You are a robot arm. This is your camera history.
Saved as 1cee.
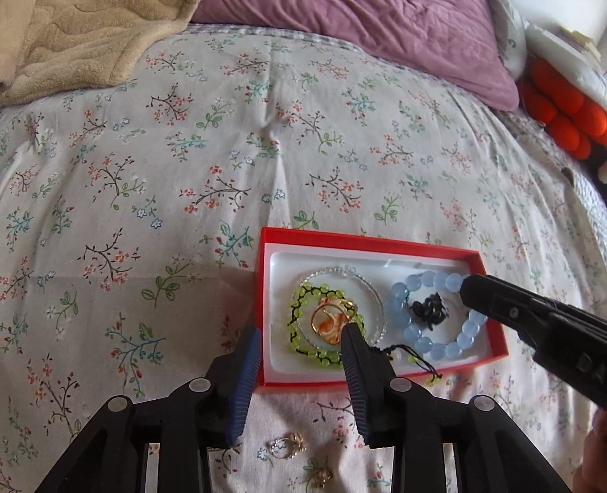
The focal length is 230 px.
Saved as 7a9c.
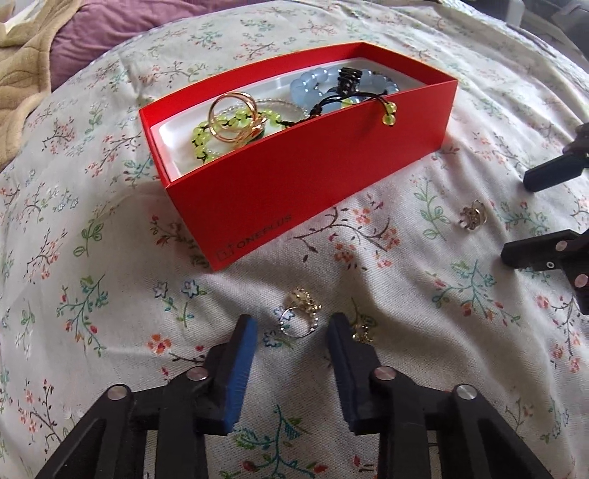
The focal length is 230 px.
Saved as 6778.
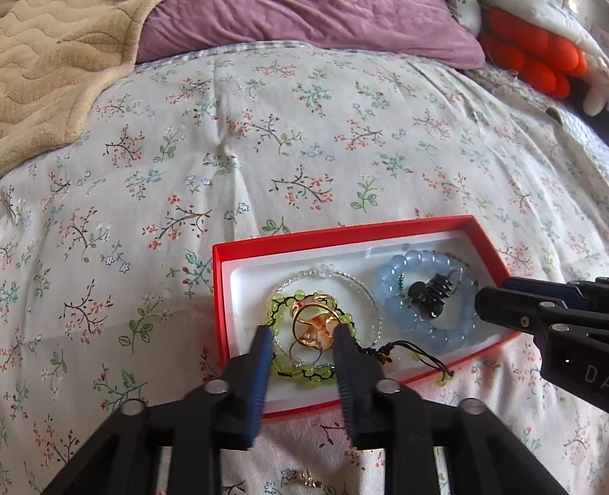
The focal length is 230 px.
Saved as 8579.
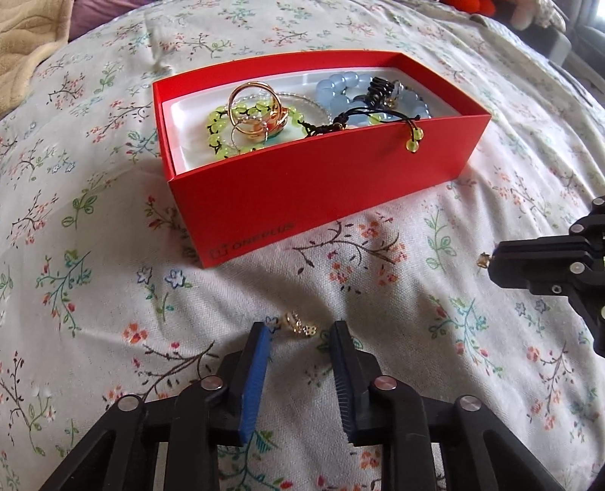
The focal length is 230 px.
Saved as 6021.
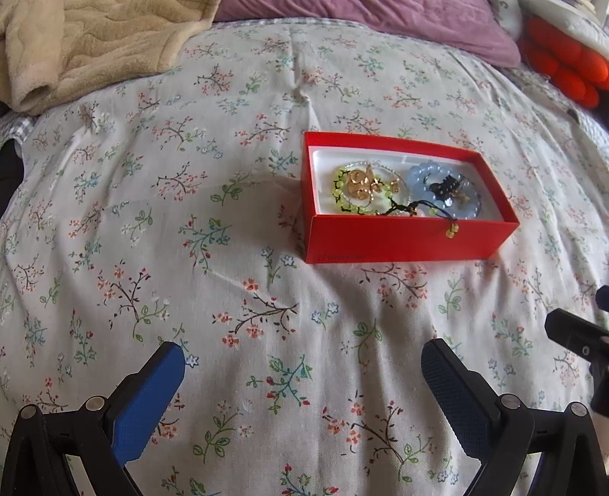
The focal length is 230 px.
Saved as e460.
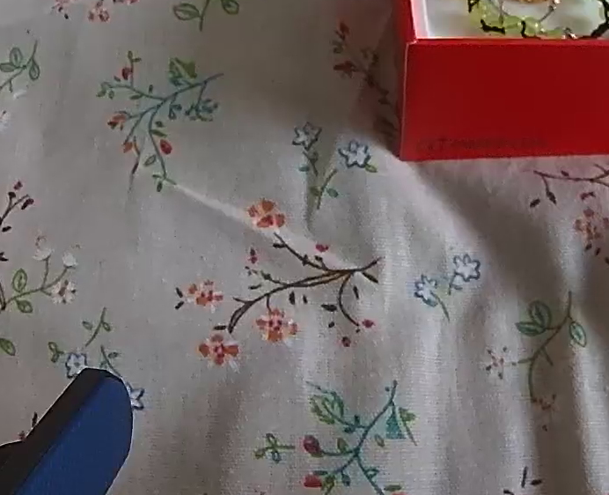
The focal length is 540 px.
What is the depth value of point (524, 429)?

172 mm.

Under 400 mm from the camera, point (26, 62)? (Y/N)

Y.

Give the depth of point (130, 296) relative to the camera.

196 mm.

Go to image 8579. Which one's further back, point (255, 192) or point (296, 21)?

Point (296, 21).

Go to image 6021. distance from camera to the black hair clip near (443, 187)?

209 mm.

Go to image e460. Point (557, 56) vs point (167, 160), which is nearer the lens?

Point (557, 56).

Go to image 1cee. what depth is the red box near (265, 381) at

128 mm.

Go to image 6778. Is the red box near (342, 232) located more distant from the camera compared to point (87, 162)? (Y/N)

N.

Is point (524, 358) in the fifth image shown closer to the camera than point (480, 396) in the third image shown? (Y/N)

N.

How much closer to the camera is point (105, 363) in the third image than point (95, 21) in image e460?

90 mm.

